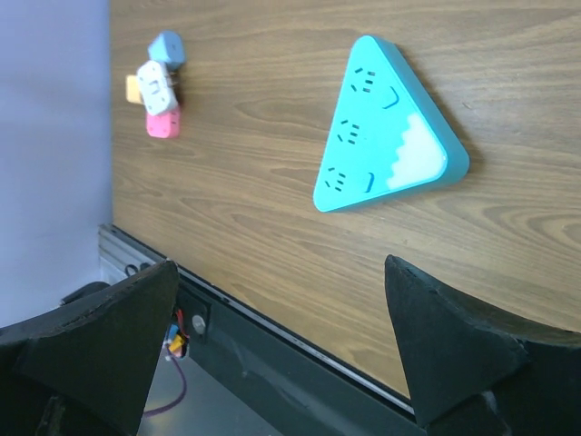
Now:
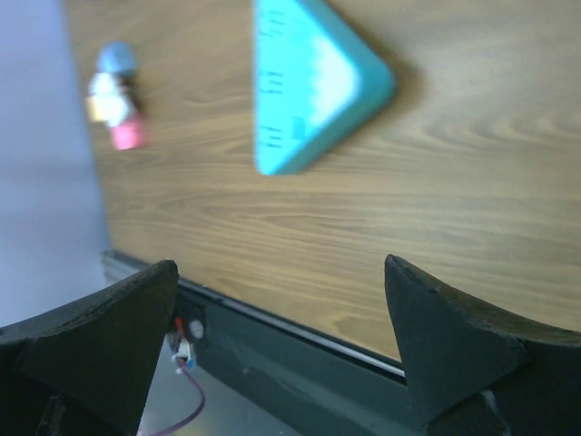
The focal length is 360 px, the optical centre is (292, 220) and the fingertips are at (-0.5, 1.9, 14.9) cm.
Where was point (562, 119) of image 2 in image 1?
out of view
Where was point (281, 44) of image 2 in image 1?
[368, 101]
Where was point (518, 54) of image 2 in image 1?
out of view
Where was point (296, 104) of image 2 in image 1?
[372, 161]
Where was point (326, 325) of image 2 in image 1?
[340, 351]
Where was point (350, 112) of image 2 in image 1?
[426, 185]
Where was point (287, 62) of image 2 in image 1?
[371, 120]
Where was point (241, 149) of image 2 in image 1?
[289, 173]
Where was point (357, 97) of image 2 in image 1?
[437, 176]
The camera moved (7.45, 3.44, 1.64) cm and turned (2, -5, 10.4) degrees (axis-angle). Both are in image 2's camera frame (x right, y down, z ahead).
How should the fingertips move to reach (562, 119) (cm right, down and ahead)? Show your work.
In image 1: out of view, so can't triangulate
Depth ≈ 19.0 cm
Right of the camera ≈ 14.5 cm
Down from the camera ≈ -5.4 cm
Offset = (right, down, depth) − fingertips = (14.5, -5.4, 19.0) − (-0.5, 1.9, 14.9) = (15.0, -7.3, 4.1) cm
Between the fingers? no
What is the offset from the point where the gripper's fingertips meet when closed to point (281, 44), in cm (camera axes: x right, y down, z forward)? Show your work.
In image 1: (368, 101)
Lens distortion: small
With the camera's turn undone = (368, 101) rotated by (-2, 5, -10.4) degrees = (378, 98)
Disparity in x = 378 − 281 = 97 px
Pixels from centre = 378 − 292 = 86 px
Depth = (focal length × move right − pixels from centre × move ahead) ÷ disparity = (360 × 7.45 − 86 × 1.64) ÷ 97 = (2682 − 141.04) ÷ 97 = 2540.96 ÷ 97 = 26.2 cm
Right of the camera ≈ -0.8 cm
Down from the camera ≈ -13.0 cm
Offset = (right, down, depth) − fingertips = (-0.8, -13.0, 26.2) − (-0.5, 1.9, 14.9) = (-0.3, -14.9, 11.3) cm
Between the fingers? no
